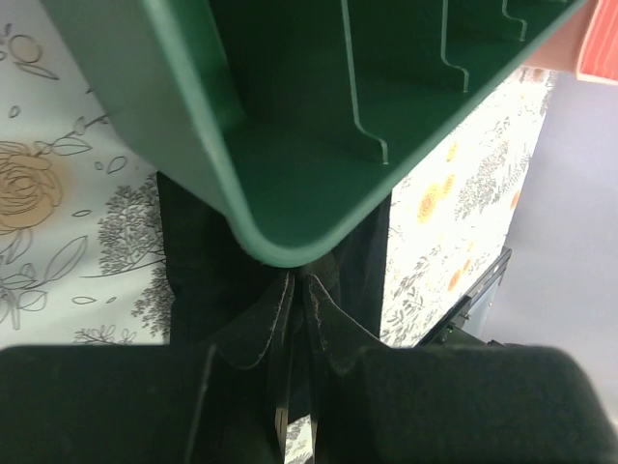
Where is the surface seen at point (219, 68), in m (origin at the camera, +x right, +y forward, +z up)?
(-0.034, 0.156, 0.069)

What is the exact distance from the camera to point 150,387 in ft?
0.104

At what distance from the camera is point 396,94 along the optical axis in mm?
162

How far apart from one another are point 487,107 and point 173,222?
1.202 feet

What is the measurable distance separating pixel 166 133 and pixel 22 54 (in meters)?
0.063

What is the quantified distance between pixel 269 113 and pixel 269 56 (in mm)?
25

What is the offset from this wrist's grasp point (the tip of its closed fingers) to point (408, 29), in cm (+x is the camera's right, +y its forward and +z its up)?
(4.6, 0.7, 10.4)

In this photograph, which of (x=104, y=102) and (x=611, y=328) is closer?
(x=104, y=102)

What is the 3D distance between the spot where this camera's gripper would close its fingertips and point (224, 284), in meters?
0.057

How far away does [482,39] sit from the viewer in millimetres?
189

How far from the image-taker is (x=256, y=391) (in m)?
0.062

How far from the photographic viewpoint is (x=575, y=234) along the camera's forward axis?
2.167 ft

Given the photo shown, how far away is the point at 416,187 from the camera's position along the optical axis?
34.0 cm

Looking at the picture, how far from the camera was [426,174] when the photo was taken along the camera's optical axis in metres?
0.346

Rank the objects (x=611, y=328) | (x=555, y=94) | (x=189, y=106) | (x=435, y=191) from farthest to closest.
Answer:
1. (x=611, y=328)
2. (x=555, y=94)
3. (x=435, y=191)
4. (x=189, y=106)

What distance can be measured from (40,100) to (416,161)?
0.126 meters

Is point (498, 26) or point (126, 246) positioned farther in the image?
point (498, 26)

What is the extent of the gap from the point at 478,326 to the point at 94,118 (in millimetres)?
854

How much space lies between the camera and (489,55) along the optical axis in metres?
0.176

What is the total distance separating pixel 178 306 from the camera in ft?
0.607

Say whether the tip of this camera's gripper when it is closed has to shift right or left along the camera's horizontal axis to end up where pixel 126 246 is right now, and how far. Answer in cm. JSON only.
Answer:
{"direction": "left", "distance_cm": 7.2}

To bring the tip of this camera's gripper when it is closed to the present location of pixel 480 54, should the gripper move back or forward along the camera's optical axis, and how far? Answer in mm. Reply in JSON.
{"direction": "forward", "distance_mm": 28}

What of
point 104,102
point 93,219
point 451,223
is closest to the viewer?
point 104,102

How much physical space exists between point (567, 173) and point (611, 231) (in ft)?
0.390

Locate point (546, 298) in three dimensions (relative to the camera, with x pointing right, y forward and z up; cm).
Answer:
(48.5, 74.3, -12.4)

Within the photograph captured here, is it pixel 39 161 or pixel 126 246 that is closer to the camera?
pixel 39 161

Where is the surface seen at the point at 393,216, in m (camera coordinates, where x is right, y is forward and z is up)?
(0.079, 0.327, 0.017)
